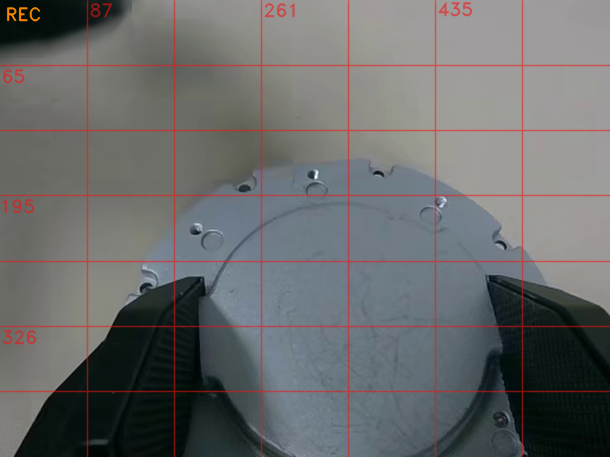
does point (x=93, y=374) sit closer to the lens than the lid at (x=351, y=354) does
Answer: Yes.
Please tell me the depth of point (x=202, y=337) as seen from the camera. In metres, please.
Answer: I'd estimate 0.090 meters.
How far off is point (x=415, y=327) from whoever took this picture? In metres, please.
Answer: Roughly 0.092 meters.
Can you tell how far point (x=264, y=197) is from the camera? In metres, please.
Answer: It's roughly 0.106 meters from the lens.
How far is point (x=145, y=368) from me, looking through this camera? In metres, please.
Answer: About 0.064 meters.
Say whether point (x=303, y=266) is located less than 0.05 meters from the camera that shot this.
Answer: No.
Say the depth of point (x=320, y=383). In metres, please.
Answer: 0.086 meters.
